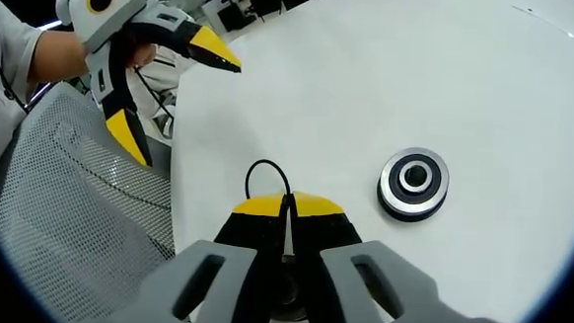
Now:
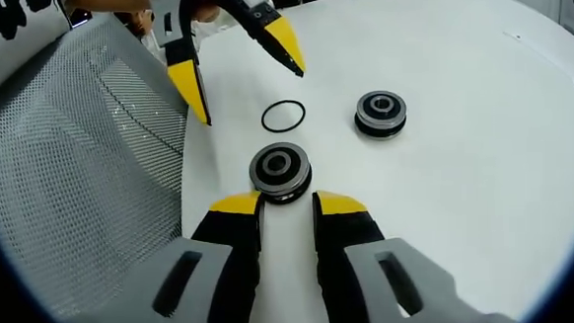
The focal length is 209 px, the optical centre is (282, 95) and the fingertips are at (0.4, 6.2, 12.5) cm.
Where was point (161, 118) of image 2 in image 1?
[142, 179]
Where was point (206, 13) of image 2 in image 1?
[143, 54]
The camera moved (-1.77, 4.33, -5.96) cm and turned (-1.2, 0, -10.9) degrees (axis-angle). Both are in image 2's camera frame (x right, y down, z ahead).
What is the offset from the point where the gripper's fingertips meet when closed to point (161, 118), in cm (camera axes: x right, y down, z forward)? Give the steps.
Same point in image 1: (142, 179)
Lens distortion: too large to triangulate
Depth by eye ≈ 24.1 cm
Right of the camera ≈ -15.9 cm
Down from the camera ≈ 3.0 cm
Offset = (right, down, depth) - fingertips = (-15.9, 3.0, 24.1) - (0.4, 6.2, 12.5) = (-16.3, -3.2, 11.6) cm
Is that point where the fingertips would close? no
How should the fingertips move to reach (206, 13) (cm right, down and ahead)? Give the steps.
Same point in image 1: (143, 54)
Lens distortion: too large to triangulate
Depth by eye ≈ 20.3 cm
Right of the camera ≈ -8.1 cm
Down from the camera ≈ -8.8 cm
Offset = (right, down, depth) - fingertips = (-8.1, -8.8, 20.3) - (0.4, 6.2, 12.5) = (-8.5, -15.0, 7.8) cm
Is that point where the fingertips would close? no
